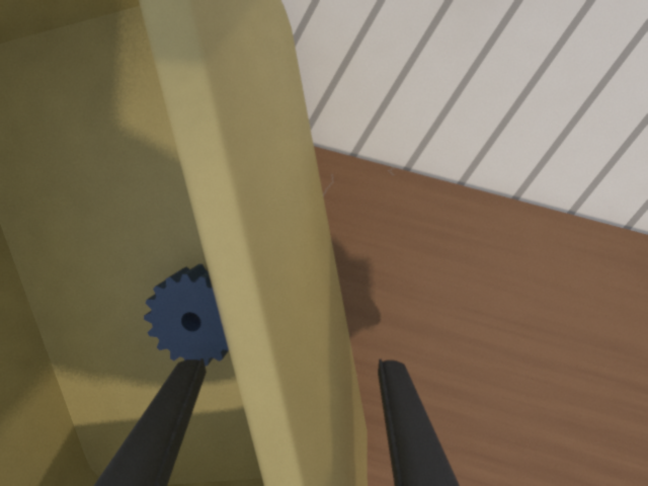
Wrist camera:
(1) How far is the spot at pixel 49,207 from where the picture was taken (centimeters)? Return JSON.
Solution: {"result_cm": 13}
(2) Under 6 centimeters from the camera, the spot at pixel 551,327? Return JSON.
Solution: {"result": false}
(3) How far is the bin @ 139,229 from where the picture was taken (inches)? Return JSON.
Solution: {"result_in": 5}
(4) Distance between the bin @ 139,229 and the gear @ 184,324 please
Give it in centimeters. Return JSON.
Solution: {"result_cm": 4}
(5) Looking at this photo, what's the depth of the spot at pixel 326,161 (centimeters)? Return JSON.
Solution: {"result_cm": 12}
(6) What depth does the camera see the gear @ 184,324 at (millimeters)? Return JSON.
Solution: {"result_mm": 124}
